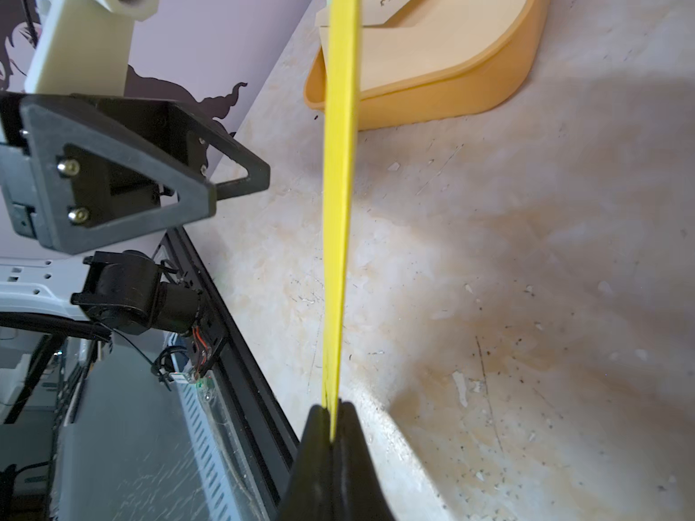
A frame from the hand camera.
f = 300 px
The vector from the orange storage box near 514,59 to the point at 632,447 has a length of 242 mm.
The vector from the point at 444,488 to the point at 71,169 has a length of 272 mm.
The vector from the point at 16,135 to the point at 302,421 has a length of 278 mm.
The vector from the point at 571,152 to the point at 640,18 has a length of 105 mm.
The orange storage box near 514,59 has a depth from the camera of 233 mm.
